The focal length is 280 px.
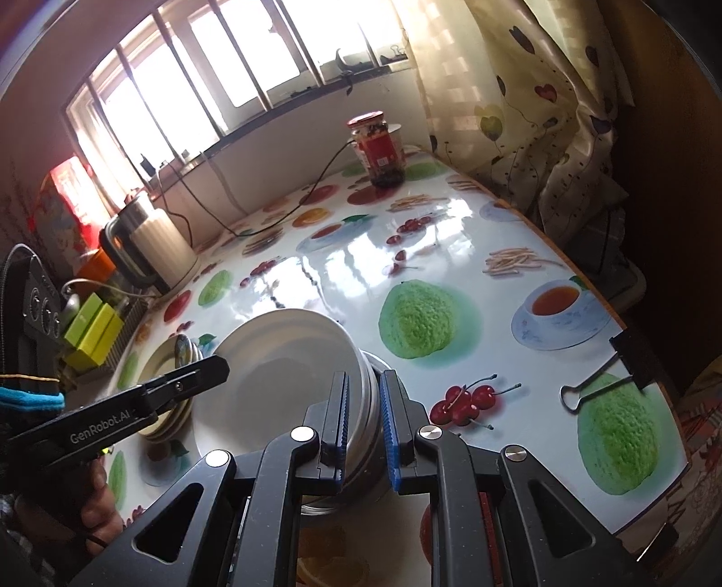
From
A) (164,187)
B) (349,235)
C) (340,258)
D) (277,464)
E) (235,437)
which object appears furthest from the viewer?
(164,187)

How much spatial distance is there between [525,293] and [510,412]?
10.9cm

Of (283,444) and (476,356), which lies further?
(476,356)

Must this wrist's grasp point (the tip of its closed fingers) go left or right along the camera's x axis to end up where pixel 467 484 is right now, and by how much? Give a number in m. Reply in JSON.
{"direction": "right", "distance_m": 0.025}

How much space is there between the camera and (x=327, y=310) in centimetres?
29.7

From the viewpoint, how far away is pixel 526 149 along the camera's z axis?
0.396m

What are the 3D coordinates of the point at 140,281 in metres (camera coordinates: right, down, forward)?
(-0.443, -0.053, 0.430)

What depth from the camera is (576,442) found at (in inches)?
4.81

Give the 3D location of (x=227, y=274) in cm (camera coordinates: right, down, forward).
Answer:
(-24.5, -6.1, 46.7)

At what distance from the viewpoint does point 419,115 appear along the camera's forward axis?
55.1 centimetres

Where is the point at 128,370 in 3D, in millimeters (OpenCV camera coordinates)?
(-464, 126, 401)

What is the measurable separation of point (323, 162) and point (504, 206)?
476mm

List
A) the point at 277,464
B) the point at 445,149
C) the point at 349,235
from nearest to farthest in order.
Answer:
1. the point at 277,464
2. the point at 349,235
3. the point at 445,149

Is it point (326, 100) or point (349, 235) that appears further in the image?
point (326, 100)

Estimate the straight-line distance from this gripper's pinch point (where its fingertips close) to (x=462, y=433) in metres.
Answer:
0.089

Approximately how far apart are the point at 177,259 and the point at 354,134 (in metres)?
0.447

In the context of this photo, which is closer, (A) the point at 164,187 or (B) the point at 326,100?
(B) the point at 326,100

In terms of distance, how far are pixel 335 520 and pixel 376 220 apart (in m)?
0.368

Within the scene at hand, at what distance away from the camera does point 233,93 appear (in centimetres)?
51.2

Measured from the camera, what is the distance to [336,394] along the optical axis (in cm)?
10.0

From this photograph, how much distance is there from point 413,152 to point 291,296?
17.84 inches

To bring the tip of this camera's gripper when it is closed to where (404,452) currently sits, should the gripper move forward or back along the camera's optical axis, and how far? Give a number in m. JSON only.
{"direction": "back", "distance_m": 0.056}

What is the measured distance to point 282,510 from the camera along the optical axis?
0.157 feet

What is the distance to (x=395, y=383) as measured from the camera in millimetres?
110

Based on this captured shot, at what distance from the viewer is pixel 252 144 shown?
22.04 inches

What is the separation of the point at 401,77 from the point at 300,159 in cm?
32.6

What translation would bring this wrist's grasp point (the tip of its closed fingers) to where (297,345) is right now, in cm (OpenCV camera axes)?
(-4.0, -1.3, 3.6)
